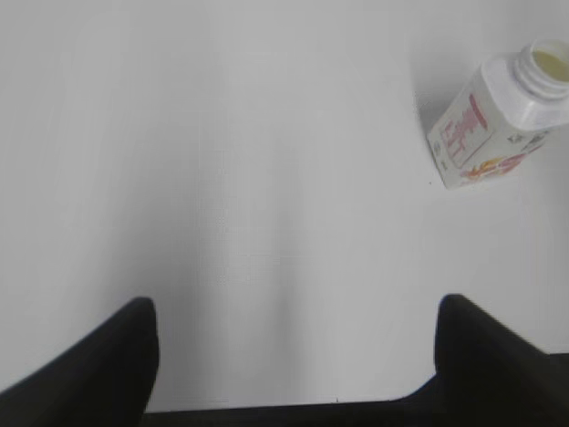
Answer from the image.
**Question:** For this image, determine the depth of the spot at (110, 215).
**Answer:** The range from the camera to the spot at (110, 215) is 34.6 cm.

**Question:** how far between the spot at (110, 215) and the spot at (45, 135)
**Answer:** The 3D distance between the spot at (110, 215) and the spot at (45, 135) comes to 9.6 cm.

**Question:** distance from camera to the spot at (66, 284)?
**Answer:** The spot at (66, 284) has a depth from the camera of 32.6 cm.

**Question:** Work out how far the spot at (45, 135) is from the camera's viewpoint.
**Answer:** The spot at (45, 135) appears at a camera distance of 37.2 cm.

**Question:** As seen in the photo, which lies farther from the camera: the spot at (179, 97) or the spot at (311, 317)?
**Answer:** Between the spot at (179, 97) and the spot at (311, 317), the one lying at greater depth is the spot at (179, 97).

